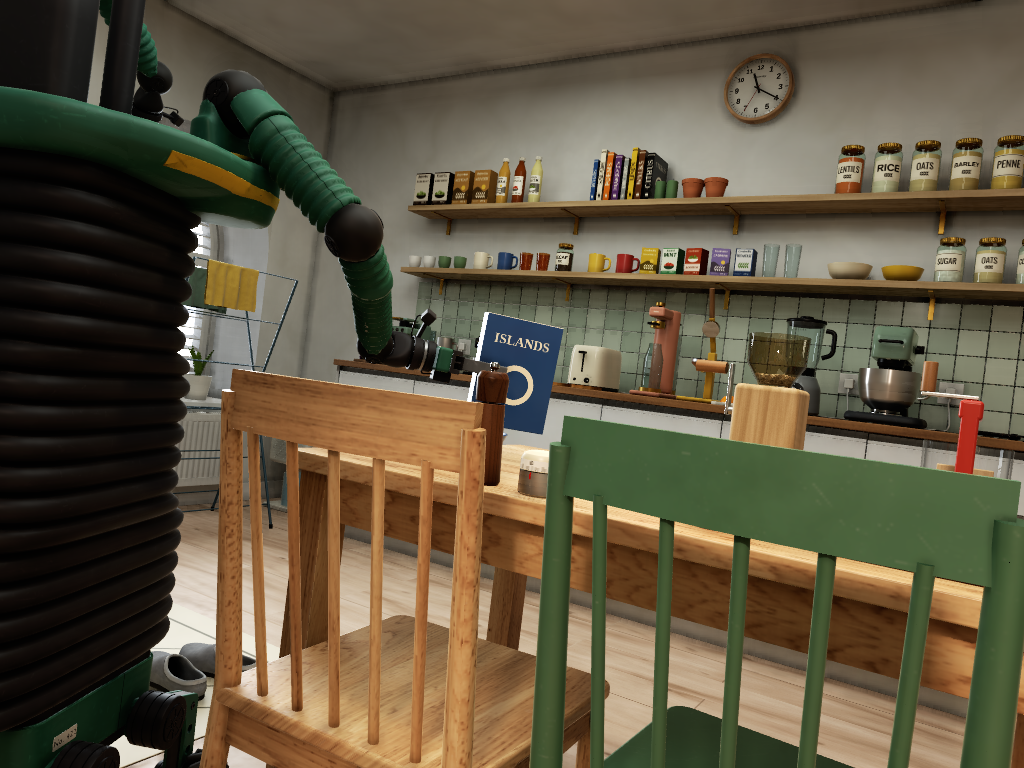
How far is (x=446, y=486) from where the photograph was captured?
1.078 m

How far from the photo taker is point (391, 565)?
3.463 metres

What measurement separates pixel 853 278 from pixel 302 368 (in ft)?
10.713

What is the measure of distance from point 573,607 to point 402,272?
87.60 inches

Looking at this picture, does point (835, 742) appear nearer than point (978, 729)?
No

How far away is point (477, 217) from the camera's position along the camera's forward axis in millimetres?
4132

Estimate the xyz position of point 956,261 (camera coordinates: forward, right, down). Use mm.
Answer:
(2780, 1637, -451)

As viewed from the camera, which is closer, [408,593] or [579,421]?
[579,421]

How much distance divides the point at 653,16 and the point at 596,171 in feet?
2.318

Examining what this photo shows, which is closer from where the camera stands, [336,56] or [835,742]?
[835,742]

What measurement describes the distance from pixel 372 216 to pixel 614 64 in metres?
2.982

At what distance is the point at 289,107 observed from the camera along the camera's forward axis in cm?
452.9

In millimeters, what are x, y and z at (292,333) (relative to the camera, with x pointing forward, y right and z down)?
(4728, -1374, -316)

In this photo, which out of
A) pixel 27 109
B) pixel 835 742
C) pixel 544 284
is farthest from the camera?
pixel 544 284

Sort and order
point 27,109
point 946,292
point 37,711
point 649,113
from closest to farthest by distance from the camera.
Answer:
point 27,109 → point 37,711 → point 946,292 → point 649,113

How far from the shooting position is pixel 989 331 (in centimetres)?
286.7

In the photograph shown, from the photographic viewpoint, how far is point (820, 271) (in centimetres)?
320.0

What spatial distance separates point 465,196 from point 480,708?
3.286 metres

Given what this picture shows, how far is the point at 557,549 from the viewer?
736 mm

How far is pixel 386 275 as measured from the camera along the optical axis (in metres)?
1.277

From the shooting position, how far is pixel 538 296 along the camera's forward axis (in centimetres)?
391.5

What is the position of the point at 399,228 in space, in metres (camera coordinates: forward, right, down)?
(4.457, -0.664, -0.918)

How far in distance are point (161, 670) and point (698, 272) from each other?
249.6cm
